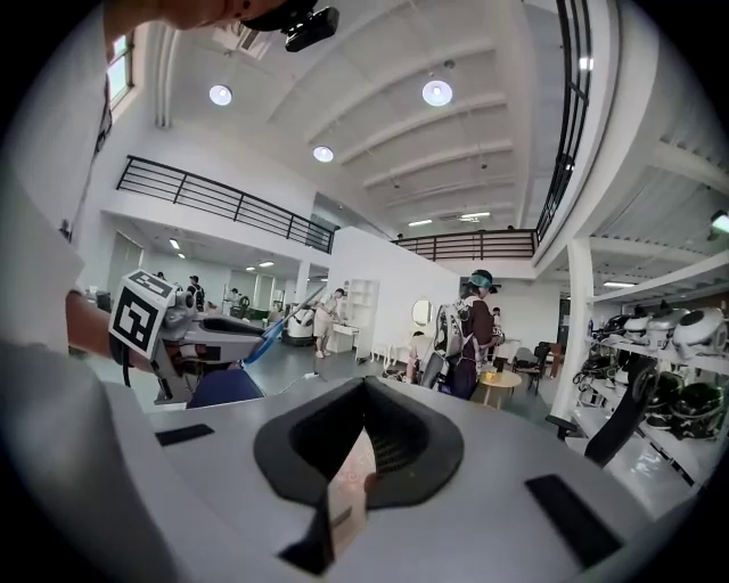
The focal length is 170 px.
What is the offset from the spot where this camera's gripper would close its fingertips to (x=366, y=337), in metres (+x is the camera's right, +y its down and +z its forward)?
(-0.008, 0.978, 3.954)

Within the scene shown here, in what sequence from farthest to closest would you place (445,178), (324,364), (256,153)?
(445,178), (256,153), (324,364)

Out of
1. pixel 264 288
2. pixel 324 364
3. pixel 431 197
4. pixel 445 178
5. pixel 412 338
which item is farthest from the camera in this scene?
pixel 264 288

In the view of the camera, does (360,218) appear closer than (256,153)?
No

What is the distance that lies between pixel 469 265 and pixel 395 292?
2281mm

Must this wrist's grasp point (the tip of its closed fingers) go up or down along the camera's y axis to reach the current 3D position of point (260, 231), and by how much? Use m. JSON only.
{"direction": "up", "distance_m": 1.693}

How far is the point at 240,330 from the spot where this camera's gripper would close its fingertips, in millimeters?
212

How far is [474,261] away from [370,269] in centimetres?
282.8

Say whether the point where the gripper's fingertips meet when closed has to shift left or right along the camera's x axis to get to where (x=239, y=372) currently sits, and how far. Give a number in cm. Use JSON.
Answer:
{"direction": "left", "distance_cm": 70.2}

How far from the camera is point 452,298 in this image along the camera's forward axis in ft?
10.411

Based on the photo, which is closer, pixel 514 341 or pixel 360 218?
pixel 514 341

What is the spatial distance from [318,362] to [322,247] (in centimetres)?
401.9

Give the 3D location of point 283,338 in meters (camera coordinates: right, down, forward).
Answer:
(-2.216, 1.171, 4.243)

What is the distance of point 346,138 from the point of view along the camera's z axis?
14.389 feet

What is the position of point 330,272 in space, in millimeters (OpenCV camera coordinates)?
(-1143, -695, 5404)

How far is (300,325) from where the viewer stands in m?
4.150

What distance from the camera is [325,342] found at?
4.080 meters

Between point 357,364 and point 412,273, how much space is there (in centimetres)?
229.5

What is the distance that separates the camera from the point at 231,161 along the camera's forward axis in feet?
10.622

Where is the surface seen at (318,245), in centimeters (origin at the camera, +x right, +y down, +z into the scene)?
(-167.2, -169.9, 572.3)

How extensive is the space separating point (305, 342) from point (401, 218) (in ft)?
24.381

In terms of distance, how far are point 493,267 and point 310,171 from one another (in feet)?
20.817

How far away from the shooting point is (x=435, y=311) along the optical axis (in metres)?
3.337

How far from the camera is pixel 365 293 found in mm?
4344

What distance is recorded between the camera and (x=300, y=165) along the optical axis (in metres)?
4.697

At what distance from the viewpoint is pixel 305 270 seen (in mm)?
5065

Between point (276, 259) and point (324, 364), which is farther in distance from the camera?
point (276, 259)
